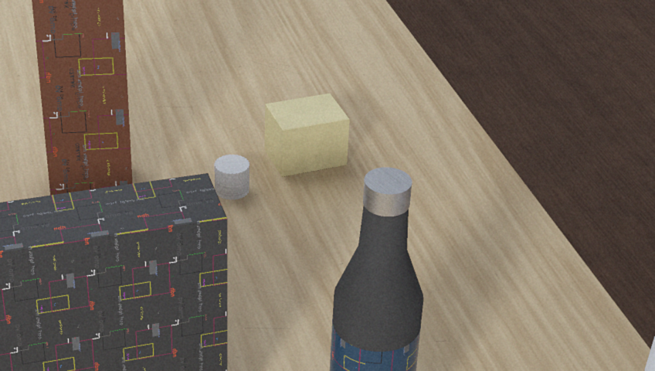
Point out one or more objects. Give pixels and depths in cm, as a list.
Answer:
- bottle (379, 285): 84.7 cm
- box (306, 134): 121.7 cm

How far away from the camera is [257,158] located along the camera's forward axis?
49.53 inches

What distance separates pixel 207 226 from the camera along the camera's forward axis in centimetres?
85.6

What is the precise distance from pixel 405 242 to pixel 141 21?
2.358ft

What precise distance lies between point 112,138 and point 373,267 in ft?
1.224

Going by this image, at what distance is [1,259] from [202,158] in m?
0.448

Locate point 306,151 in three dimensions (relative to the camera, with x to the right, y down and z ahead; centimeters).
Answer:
(-2.0, -3.2, 122.7)

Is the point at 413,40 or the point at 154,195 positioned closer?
the point at 154,195

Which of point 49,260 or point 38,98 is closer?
point 49,260

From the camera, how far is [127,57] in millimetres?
1409

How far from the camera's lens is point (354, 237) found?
3.809 feet

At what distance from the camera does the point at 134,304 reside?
2.864ft

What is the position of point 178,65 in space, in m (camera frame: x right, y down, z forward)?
(-0.159, -0.128, 1.400)

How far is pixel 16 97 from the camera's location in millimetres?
1333

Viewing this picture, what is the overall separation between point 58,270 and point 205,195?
109 millimetres

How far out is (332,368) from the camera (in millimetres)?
902

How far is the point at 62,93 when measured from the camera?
1.103 meters

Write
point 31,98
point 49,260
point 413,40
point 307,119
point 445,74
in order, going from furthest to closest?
point 445,74
point 413,40
point 31,98
point 307,119
point 49,260
